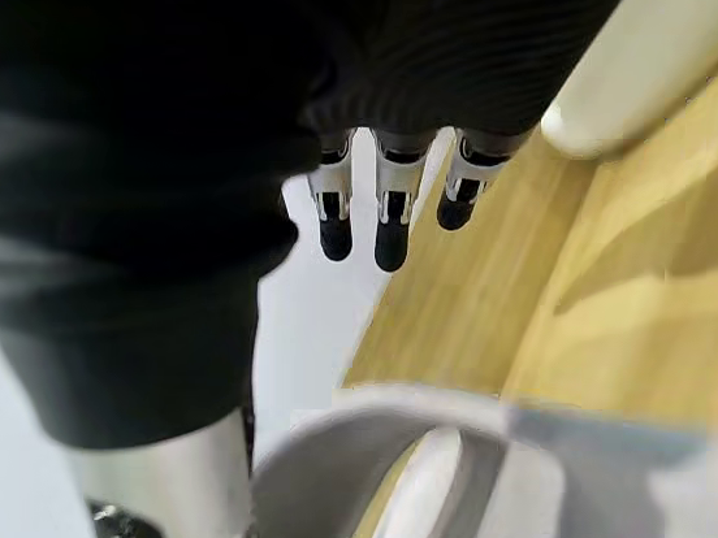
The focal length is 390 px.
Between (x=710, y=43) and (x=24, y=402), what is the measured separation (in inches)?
18.00

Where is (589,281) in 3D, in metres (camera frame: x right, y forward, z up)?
(0.096, 0.162, -0.005)

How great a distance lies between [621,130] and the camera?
0.614ft

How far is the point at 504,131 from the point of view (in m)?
0.084

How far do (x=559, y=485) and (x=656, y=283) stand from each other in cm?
7.8

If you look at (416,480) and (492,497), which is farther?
(416,480)

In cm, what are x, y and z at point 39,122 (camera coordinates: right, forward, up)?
(-3.1, 3.8, 1.4)

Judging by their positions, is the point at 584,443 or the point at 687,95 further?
the point at 687,95

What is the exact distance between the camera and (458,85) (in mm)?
65

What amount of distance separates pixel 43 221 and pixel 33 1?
0.82 inches

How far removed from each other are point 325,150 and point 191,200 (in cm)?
6.3

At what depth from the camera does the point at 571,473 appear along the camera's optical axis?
3.25 inches

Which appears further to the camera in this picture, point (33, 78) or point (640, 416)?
point (640, 416)

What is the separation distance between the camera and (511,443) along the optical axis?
4.09 inches

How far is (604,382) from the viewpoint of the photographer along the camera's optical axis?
0.411 ft

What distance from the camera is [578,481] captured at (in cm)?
8.0

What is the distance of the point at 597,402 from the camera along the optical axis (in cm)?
12.3

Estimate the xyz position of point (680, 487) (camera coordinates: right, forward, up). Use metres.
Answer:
(0.050, 0.059, -0.034)

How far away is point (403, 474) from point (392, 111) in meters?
0.119

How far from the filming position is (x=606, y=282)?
15.1cm

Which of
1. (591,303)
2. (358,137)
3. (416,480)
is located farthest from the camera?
(358,137)

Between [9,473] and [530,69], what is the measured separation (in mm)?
413

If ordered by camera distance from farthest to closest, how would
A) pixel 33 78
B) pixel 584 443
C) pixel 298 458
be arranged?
pixel 298 458
pixel 584 443
pixel 33 78
